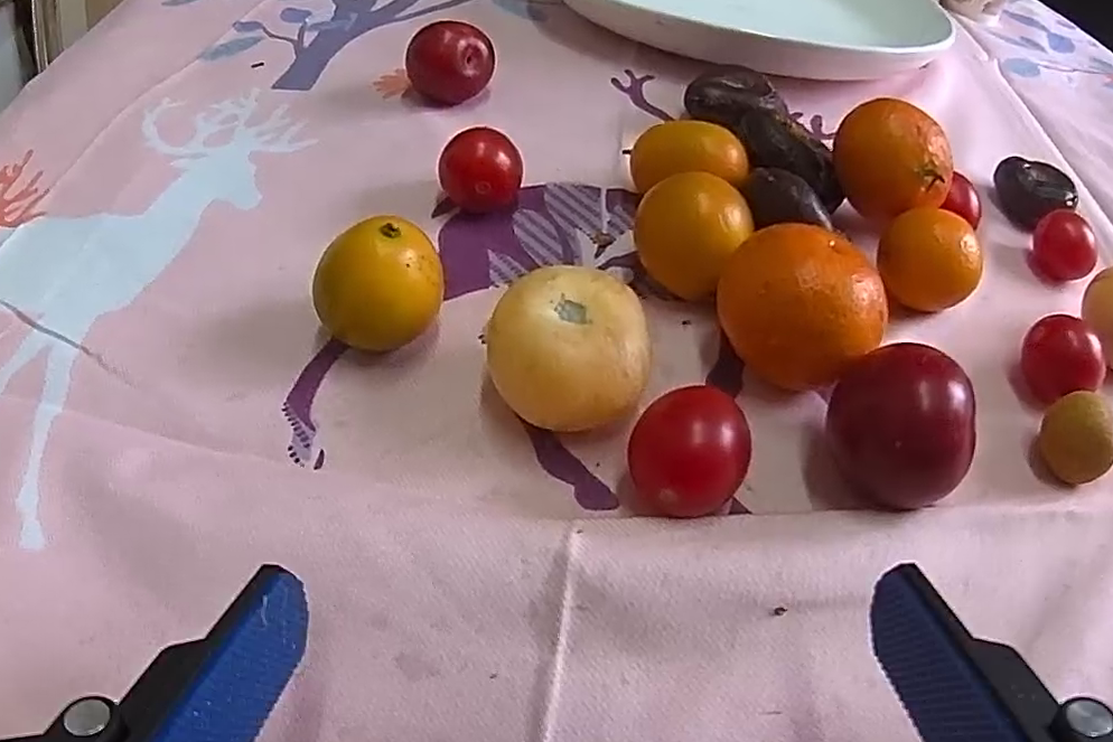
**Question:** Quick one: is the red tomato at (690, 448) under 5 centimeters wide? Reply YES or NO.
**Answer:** YES

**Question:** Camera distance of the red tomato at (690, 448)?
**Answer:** 150 millimeters

